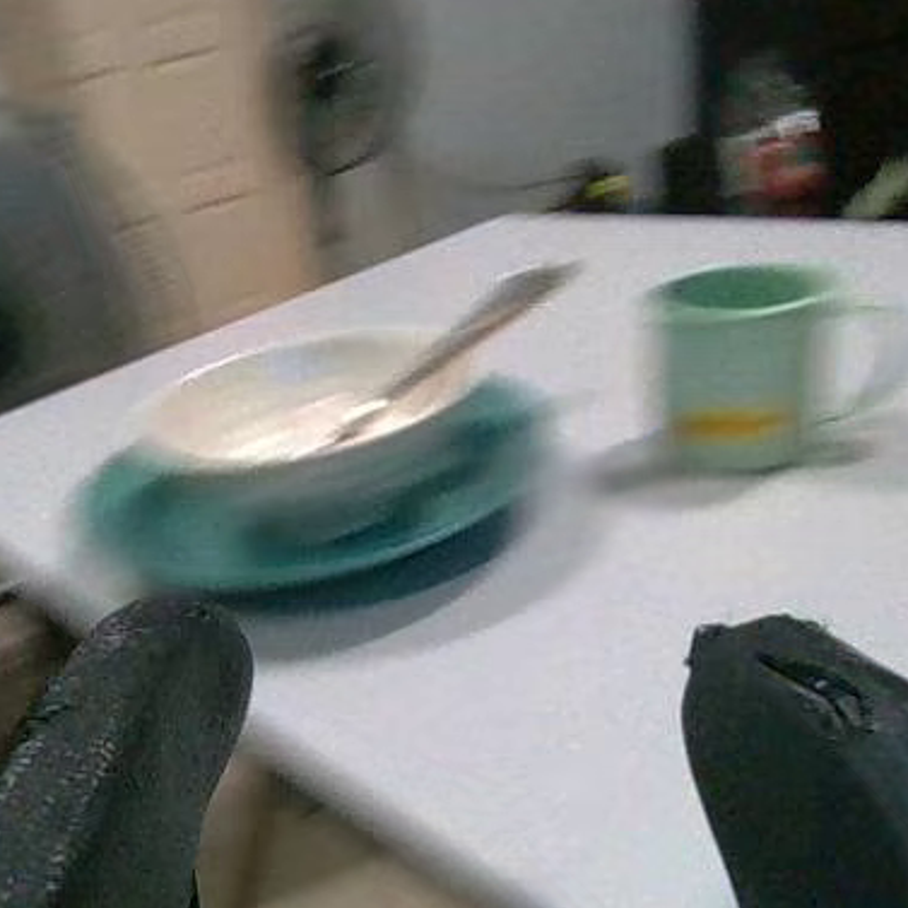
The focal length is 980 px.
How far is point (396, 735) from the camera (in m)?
0.325
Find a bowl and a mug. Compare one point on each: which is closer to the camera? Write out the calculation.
Bowl: at (242, 427), depth ≈ 44.9 cm
Mug: at (745, 326), depth ≈ 40.2 cm
Comparison: 40.2 < 44.9
Answer: mug
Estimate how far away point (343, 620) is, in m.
0.389
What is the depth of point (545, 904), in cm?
25.7
